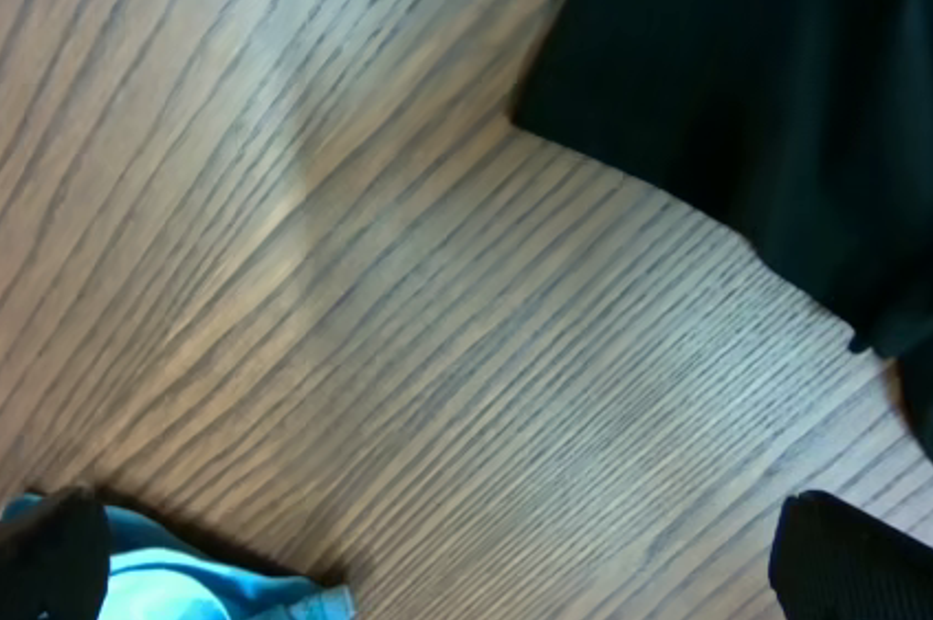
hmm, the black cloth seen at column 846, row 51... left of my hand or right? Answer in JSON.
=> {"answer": "right"}
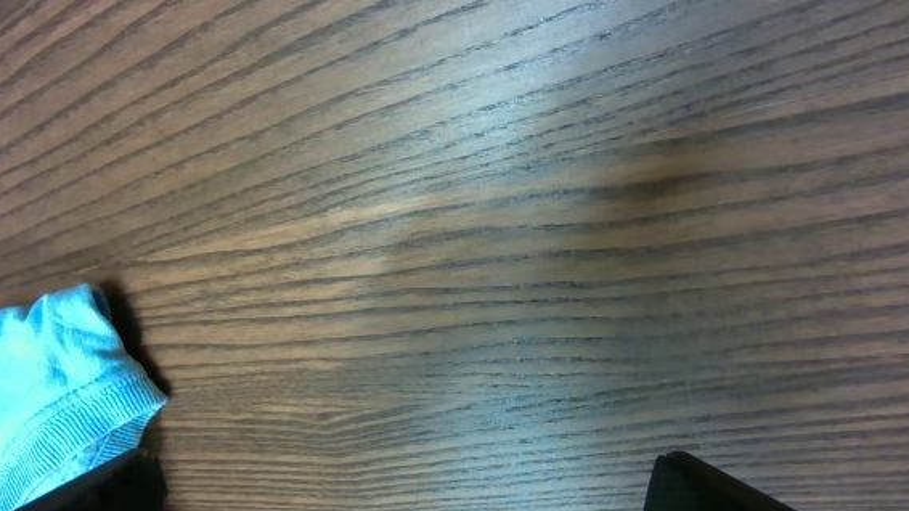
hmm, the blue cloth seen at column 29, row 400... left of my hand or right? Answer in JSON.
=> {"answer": "left"}
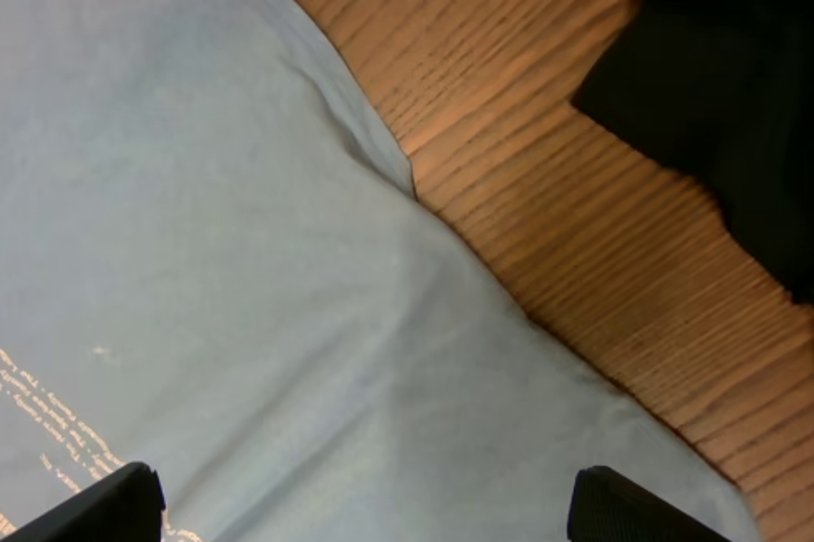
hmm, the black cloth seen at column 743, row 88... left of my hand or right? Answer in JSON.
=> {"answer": "right"}
